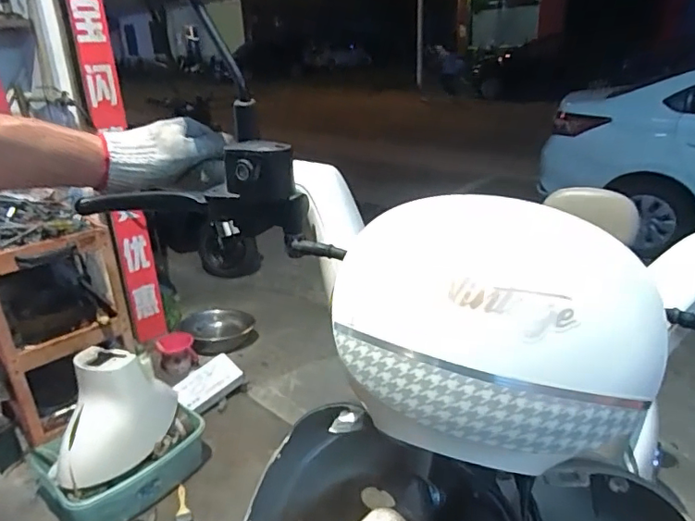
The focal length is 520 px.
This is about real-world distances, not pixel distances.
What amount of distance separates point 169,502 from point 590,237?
1.62 meters

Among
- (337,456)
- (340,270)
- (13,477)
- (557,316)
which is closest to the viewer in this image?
(557,316)

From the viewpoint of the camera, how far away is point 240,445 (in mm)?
1832

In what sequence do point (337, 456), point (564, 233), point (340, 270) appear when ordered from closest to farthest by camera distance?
point (564, 233) < point (340, 270) < point (337, 456)

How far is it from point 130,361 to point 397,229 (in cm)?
140.5

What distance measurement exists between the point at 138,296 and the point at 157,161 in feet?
6.60

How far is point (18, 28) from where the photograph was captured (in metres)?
1.79

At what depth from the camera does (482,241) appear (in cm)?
34.0

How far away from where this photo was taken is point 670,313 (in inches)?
12.98

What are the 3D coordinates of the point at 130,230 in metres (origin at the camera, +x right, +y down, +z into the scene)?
(-0.918, -0.125, 2.149)

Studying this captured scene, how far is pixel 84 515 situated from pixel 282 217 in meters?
1.46

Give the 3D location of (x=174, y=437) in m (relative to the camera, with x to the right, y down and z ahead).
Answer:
(-0.550, 0.561, 1.631)

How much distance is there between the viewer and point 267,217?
394 mm

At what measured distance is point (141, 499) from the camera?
1497 millimetres

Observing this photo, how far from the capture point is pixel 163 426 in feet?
4.95

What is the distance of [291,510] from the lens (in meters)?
0.50

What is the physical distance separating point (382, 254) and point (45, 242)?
1.43m

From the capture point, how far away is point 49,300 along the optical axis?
196.0 centimetres

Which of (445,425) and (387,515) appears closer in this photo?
(445,425)

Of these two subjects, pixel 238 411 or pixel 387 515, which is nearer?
pixel 387 515

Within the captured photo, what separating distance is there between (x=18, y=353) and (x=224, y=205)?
146.2 centimetres

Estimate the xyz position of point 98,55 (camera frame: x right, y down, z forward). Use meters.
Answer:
(-0.923, -0.758, 1.874)

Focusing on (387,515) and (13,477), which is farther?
(13,477)
